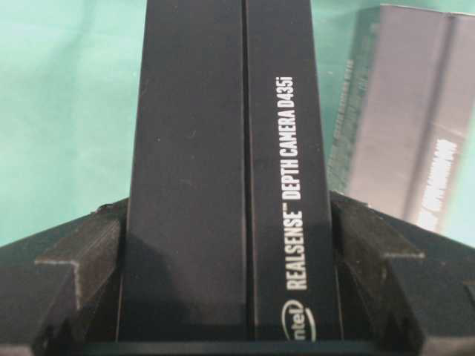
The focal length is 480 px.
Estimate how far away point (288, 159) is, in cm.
13.6
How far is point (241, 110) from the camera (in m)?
0.14
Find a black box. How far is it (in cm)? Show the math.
Position in the image: (183, 285)
Edges: (133, 170), (243, 170)
Size in the image = 243 - 133 = 110 px
Physical size ≈ 3.1 cm
Depth = focal length * physical size / size in the image = 480 * 3.1 / 110 = 13.5 cm
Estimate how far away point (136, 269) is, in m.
0.12
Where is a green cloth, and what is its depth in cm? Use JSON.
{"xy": [70, 55], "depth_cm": 32.9}
